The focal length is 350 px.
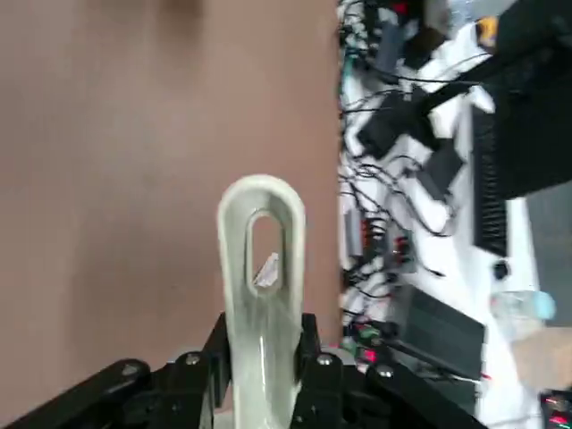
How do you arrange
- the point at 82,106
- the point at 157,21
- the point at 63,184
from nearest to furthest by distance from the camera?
the point at 63,184 < the point at 82,106 < the point at 157,21

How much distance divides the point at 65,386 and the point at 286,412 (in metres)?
0.412

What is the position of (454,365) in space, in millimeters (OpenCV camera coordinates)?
(326, 286, 672)

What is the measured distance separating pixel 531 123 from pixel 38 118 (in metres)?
0.846

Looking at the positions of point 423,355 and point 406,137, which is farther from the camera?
point 406,137

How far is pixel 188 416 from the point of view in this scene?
7.8cm

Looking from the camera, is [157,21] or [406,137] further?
[406,137]

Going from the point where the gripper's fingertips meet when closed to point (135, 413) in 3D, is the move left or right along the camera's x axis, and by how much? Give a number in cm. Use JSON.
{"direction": "left", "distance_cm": 3.4}

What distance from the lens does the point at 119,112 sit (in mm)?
532

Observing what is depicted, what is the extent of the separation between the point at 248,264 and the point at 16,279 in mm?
440

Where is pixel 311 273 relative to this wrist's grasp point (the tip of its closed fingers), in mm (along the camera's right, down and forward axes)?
(52, 47, 474)

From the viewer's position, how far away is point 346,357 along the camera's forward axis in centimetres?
11.8

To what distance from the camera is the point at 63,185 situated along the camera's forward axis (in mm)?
476

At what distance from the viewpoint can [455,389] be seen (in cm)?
66.6

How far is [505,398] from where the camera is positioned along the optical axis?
0.794 metres

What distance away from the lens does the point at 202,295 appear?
53.2 cm

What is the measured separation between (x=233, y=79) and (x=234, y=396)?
1.969 ft

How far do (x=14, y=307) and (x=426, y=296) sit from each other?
2.173 feet

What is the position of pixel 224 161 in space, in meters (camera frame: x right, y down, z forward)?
(-0.108, -0.100, 0.596)

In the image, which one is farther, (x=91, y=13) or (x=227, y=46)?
(x=227, y=46)

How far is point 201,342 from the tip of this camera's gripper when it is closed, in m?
0.403

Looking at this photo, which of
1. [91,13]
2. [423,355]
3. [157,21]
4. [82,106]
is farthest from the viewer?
[423,355]

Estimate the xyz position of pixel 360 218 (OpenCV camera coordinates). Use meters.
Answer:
(0.143, -0.002, 0.680)

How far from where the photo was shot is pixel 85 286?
46.3cm

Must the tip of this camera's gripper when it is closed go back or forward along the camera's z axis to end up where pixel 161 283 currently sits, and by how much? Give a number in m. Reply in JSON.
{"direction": "forward", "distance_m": 0.352}

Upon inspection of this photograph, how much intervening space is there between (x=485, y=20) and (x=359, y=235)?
2.852ft

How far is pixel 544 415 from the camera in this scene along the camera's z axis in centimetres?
83.5
